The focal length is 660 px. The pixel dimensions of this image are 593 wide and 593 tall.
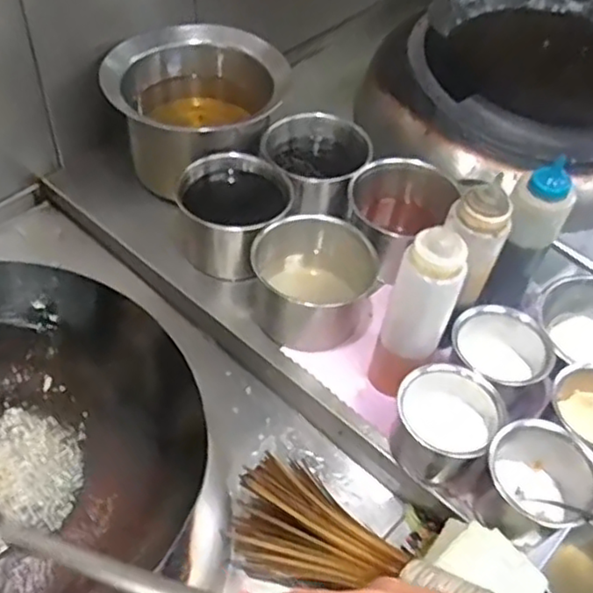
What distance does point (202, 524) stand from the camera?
676mm

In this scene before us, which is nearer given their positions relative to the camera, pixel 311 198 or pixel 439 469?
pixel 439 469

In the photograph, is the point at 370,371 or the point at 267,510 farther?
the point at 370,371

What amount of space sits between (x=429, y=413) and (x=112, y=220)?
1.780ft

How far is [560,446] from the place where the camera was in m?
0.723

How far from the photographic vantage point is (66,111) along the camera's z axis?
1005mm

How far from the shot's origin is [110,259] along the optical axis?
1002 mm

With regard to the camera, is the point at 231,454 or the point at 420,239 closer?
the point at 420,239

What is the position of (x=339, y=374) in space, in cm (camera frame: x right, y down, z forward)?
(5.5, 10.0, 83.7)

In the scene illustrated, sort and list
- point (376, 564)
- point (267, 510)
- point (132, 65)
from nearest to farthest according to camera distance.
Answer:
point (376, 564), point (267, 510), point (132, 65)

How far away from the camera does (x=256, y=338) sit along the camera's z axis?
34.29 inches

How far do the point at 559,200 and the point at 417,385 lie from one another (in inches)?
10.55

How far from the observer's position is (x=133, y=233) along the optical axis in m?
0.976

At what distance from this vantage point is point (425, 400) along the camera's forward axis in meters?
0.795

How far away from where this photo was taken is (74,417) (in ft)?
2.239

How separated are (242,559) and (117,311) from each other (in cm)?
31.0

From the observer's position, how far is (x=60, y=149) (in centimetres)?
103.5

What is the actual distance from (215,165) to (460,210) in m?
0.346

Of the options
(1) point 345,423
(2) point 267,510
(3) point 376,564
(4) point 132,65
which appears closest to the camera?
(3) point 376,564

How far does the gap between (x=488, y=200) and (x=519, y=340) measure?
8.09 inches

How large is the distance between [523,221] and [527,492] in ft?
1.035

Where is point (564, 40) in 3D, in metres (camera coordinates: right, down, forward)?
(0.495, -0.470, 1.292)

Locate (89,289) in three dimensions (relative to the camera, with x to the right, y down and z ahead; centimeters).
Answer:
(-21.9, -0.7, 69.1)
